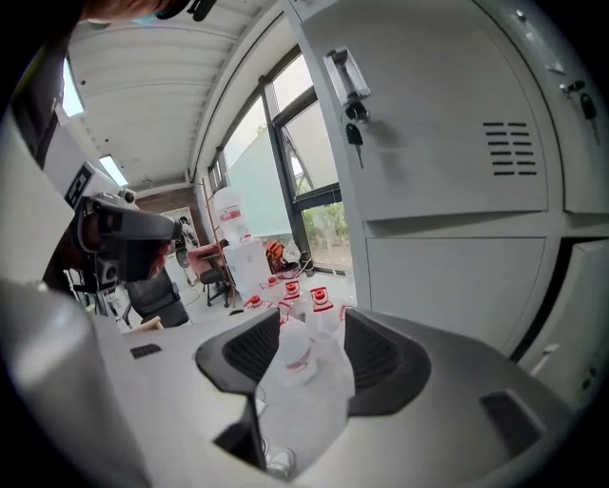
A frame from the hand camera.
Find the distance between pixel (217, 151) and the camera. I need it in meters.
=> 2.508 m.
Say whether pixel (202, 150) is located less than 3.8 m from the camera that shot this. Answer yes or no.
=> Yes.
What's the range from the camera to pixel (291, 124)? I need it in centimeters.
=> 117.7 cm.
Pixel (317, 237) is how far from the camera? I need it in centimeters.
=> 142.7 cm.
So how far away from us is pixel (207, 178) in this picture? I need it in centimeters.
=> 319.7 cm.
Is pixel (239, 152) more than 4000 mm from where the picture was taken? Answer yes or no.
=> No.
